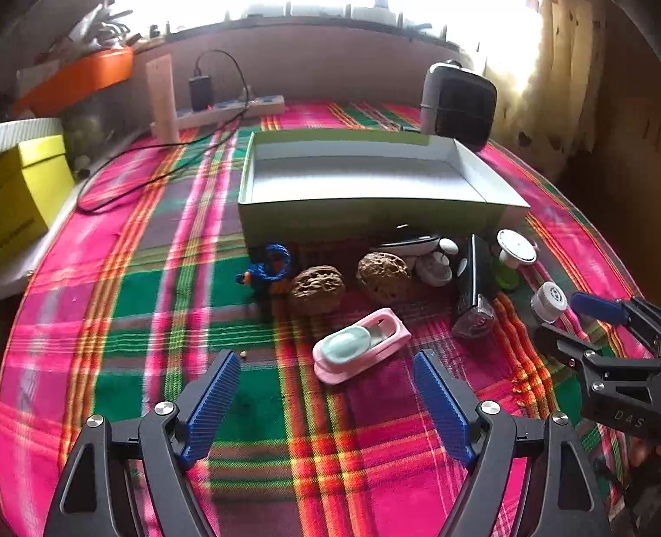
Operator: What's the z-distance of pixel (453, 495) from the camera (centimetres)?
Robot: Maybe 7.9 centimetres.
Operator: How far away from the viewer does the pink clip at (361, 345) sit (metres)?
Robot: Roughly 0.110 metres.
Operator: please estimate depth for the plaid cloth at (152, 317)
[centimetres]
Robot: 13.5 centimetres.
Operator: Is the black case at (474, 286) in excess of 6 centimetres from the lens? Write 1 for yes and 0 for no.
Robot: 1
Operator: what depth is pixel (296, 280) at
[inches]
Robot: It's roughly 5.4 inches from the lens.
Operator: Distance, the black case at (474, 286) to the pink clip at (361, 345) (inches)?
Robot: Straight line: 2.9 inches.
